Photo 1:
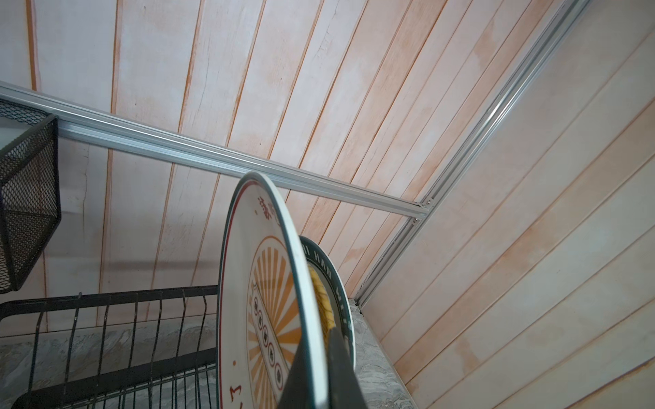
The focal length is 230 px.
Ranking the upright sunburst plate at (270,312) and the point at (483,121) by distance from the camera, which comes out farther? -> point at (483,121)
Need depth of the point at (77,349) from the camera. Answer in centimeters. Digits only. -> 39.2
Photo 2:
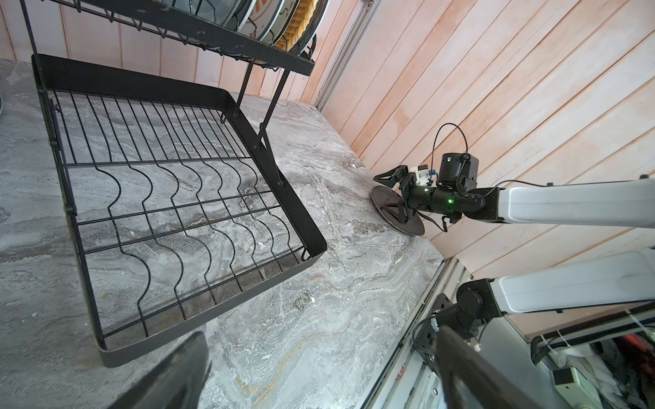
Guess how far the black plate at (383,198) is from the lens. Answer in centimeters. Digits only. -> 70.0
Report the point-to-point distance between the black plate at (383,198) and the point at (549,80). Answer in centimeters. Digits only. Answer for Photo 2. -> 46.5
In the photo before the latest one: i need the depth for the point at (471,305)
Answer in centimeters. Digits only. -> 58.2
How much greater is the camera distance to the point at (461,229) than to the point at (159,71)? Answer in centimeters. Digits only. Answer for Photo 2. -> 20.6
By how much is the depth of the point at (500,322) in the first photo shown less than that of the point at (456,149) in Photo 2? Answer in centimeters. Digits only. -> 16.5
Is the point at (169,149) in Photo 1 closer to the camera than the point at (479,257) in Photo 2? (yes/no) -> Yes
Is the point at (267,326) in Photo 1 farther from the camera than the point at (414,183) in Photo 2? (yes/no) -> No
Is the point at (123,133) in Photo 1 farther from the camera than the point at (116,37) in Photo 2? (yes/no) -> No
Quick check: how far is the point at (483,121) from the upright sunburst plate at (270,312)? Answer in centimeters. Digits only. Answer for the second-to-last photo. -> 67.5
